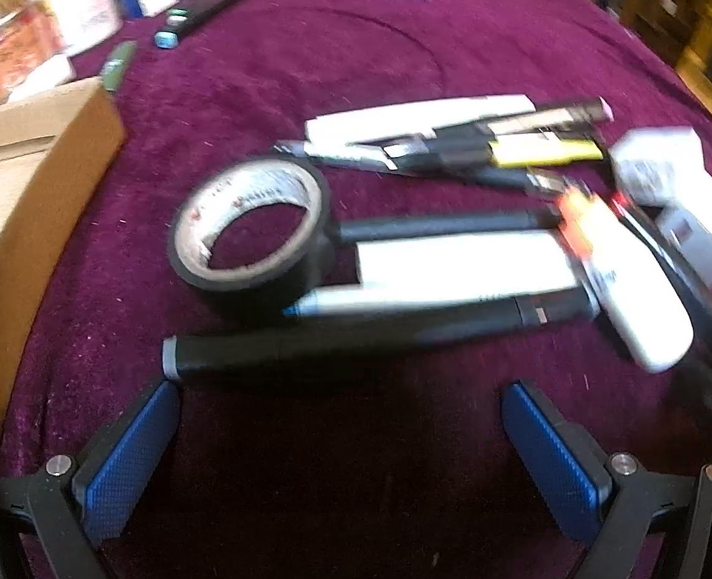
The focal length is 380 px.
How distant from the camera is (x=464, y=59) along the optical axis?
0.221 m

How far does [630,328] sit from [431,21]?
0.279 metres

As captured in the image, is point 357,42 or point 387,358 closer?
point 387,358

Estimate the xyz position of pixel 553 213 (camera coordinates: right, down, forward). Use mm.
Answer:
(80, -30, 138)

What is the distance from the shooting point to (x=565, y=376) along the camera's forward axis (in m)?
0.117

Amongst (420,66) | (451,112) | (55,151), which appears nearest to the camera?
(55,151)

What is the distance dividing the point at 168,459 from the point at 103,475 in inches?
1.49

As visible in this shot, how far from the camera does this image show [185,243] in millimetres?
119

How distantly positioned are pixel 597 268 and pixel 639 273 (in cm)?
1.7

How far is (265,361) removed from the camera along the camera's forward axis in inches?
4.15

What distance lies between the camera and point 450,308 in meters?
0.116

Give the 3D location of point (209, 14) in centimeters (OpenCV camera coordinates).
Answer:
(-12.4, -23.5, 24.8)

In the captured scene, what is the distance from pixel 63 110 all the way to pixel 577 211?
235 mm

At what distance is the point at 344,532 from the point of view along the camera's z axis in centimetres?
9.3

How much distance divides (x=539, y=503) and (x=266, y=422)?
89 millimetres

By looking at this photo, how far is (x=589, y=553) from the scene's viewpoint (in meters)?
0.045

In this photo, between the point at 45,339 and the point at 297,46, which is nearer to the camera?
the point at 45,339

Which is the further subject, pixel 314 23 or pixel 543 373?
pixel 314 23

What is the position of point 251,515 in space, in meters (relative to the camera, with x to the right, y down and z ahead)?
(-0.029, 0.066, 0.094)

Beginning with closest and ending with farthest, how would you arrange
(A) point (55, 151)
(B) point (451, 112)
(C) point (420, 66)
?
1. (A) point (55, 151)
2. (B) point (451, 112)
3. (C) point (420, 66)

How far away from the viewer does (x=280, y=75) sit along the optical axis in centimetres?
19.9

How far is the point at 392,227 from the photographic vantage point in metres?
0.134

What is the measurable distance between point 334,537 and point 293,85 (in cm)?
21.4
